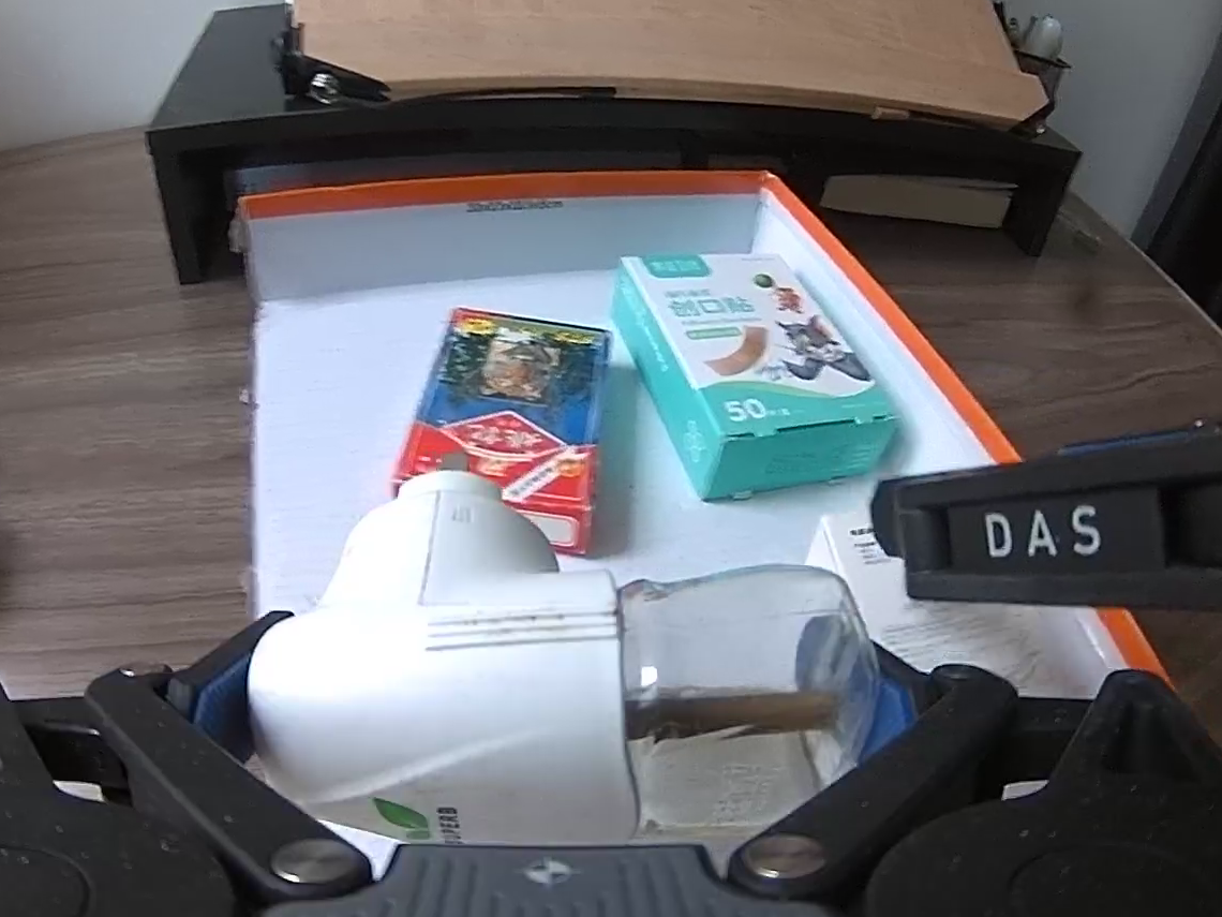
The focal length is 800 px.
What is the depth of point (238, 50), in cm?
33.5
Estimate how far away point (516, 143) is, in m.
0.31
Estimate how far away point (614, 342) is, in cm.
30.0
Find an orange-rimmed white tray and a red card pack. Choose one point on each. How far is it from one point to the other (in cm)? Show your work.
Orange-rimmed white tray: at (362, 270), depth ≈ 31.1 cm
Red card pack: at (517, 387), depth ≈ 25.5 cm
Offset across the image ≈ 8.2 cm
Depth offset = 31.1 - 25.5 = 5.6 cm
Straight-line distance = √(offset across the image² + depth offset²) = √(8.2² + 5.6²) = 9.9 cm
